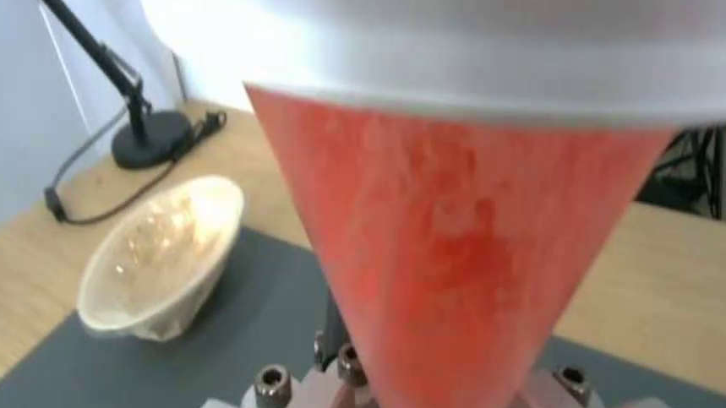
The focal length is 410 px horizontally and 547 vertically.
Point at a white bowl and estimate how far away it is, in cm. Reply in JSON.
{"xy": [150, 275], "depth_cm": 49.3}
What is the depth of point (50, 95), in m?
1.014
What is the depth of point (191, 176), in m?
0.687
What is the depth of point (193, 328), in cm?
47.5
